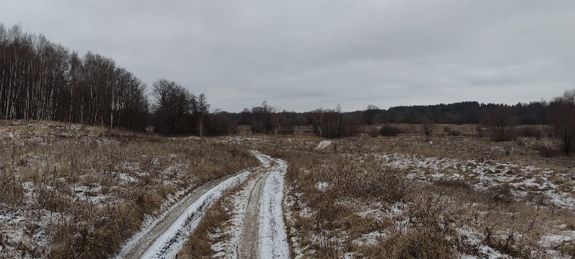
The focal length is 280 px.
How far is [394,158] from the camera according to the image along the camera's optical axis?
3252 centimetres

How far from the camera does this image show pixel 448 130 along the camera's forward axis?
7972 centimetres

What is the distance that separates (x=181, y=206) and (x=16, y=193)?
17.9ft

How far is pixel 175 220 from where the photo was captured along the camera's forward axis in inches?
402

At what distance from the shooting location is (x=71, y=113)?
5040 cm

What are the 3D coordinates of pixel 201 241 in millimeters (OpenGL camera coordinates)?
(-2589, -3348, -8332)

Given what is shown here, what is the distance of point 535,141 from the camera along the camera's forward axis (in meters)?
51.8

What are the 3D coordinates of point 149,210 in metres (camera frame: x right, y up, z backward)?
(-5.10, -2.99, -10.21)

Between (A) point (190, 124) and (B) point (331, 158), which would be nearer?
(B) point (331, 158)

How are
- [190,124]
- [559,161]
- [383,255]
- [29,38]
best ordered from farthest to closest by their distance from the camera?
[190,124]
[29,38]
[559,161]
[383,255]

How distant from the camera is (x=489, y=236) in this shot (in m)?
7.17

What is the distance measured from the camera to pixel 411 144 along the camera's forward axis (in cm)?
4739

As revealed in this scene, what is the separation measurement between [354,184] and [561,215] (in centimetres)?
827

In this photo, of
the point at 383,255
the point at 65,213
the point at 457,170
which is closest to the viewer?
the point at 383,255

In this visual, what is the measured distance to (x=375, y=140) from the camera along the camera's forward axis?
58.5 meters

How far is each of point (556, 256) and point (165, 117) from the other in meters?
75.4

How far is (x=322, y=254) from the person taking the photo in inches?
287

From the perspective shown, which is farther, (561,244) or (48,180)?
(48,180)

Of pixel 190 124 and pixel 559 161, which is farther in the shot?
pixel 190 124

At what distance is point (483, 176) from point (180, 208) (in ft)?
79.6

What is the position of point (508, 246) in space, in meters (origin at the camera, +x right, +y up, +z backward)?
(5.17, -2.75, -6.77)

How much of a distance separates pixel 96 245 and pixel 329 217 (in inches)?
266

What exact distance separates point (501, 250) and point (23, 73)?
5353cm
